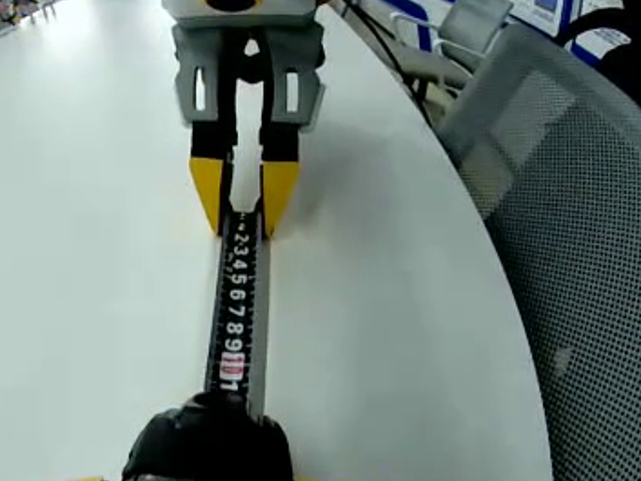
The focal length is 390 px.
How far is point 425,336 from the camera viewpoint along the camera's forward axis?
0.212 m

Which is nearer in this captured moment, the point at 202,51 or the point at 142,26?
the point at 202,51

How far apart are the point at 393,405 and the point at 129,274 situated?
0.166 metres

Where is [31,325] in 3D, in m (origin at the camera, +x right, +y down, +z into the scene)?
(-0.162, 0.045, 0.170)

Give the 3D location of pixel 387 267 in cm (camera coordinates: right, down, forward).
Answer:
(4.3, 1.6, 24.3)

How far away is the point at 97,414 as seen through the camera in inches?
5.71

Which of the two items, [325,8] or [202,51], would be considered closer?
[202,51]

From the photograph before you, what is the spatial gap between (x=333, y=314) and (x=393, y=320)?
0.036 meters

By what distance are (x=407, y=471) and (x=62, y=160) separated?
13.93 inches

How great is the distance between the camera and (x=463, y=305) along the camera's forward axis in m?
0.233

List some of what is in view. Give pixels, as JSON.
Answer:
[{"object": "chair", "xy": [616, 318]}]

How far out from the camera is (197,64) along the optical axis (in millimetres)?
205

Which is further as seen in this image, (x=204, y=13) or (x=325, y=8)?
(x=325, y=8)

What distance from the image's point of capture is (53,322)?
6.88 inches

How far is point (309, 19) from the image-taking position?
0.625 ft

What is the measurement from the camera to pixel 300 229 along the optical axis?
10.00 inches

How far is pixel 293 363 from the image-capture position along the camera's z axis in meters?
0.186

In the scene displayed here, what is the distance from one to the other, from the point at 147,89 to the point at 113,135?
0.114 metres
